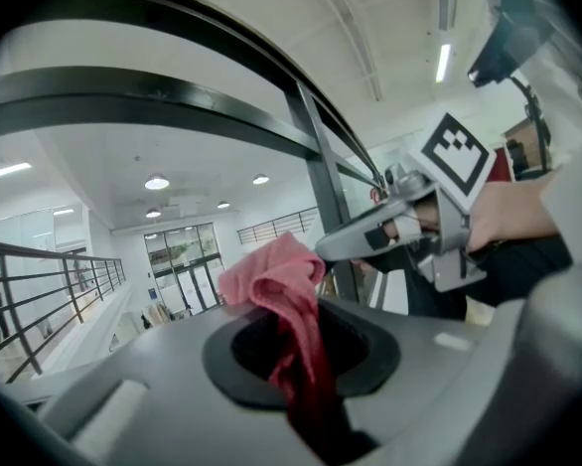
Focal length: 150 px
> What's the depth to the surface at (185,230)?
624.7 centimetres.
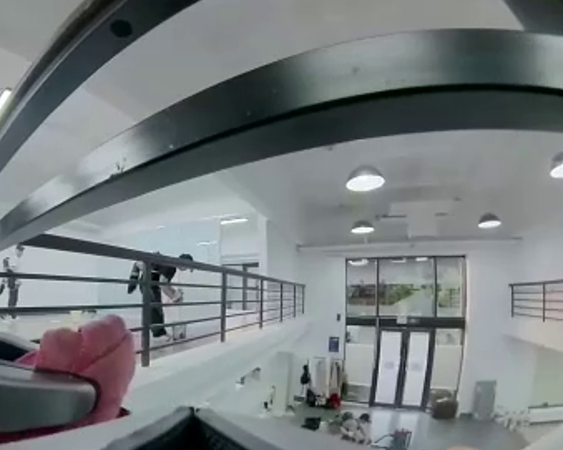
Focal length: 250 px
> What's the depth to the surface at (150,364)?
148.7 centimetres.
